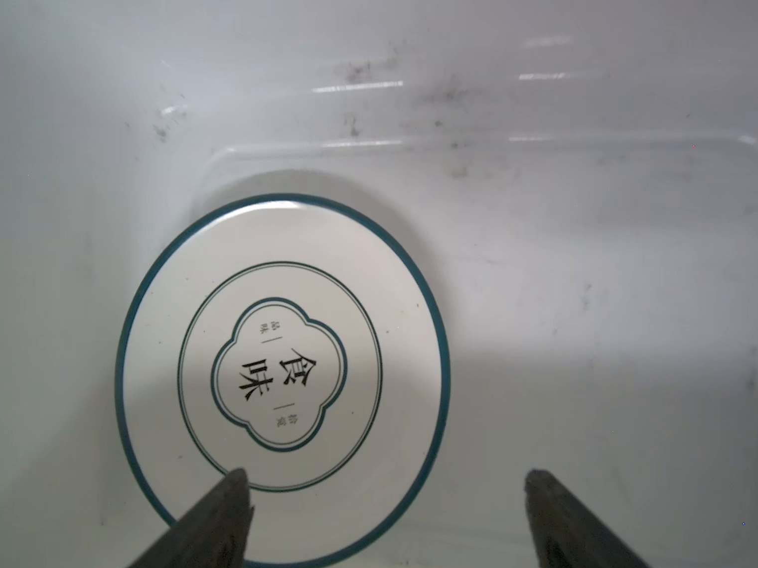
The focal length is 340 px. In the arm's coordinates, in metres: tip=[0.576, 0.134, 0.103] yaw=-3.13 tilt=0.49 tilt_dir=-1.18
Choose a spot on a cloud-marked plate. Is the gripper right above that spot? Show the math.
Cloud-marked plate: at (284, 357)
Where the gripper would land: (411, 395)
Error right in the image: about -0.071 m
Error up in the image: about 0.017 m
Image right, in the arm's axes = (cos(yaw), sin(yaw)) = (cos(-3.13), sin(-3.13)) = (-1.000, -0.012)
Image up, in the arm's axes = (-sin(yaw), cos(yaw)) = (0.012, -1.000)
Move = error right * image right + error up * image up = -0.071 * (-1.000, -0.012) + 0.017 * (0.012, -1.000) = (0.071, -0.016) m
New position = tip + move = (0.576, 0.134) + (0.071, -0.016) = (0.647, 0.118) m
Distance to move = sqrt(0.071^2 + (-0.016)^2) = 0.073 m
Lined up (within 0.02 m)? 0.073 >= 0.02, so no
